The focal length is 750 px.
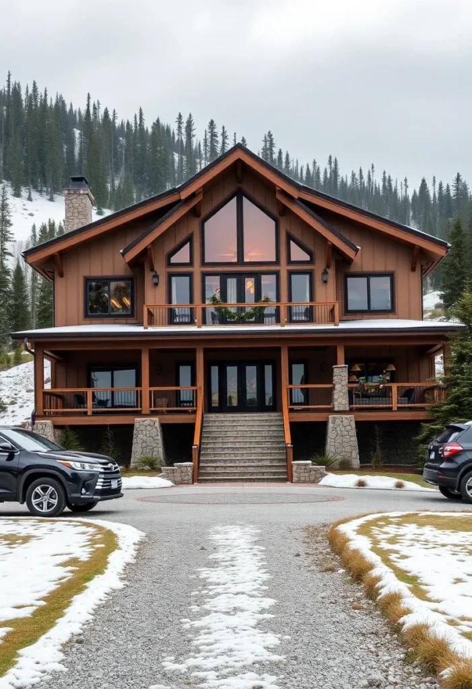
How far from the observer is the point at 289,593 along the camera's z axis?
23.4 feet

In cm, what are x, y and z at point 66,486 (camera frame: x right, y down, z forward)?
(-287, 240, 1264)

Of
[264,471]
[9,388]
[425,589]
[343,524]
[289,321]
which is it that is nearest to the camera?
[425,589]

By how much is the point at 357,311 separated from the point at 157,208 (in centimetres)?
854

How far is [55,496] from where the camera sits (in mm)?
12742

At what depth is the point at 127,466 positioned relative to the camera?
2488cm

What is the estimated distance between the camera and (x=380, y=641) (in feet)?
18.1

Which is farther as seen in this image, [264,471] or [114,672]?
[264,471]

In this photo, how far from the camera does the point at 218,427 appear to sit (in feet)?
79.2

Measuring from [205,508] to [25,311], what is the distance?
2514 inches

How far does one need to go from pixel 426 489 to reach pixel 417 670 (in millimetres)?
14463

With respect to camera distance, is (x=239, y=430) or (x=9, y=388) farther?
(x=9, y=388)

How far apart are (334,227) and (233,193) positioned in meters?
4.08

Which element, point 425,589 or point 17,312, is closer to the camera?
point 425,589

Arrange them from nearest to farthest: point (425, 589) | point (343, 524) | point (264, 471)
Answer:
point (425, 589)
point (343, 524)
point (264, 471)

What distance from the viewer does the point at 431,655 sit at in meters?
4.85

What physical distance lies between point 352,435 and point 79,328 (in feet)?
34.3

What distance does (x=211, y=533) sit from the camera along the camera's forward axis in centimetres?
1088

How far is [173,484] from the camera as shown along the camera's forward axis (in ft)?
67.5

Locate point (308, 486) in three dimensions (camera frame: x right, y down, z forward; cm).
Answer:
(189, 374, 1958)

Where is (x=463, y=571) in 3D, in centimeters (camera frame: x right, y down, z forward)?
(225, 225, 737)

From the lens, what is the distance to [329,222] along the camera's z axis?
28.8 metres

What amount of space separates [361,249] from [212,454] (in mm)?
10724
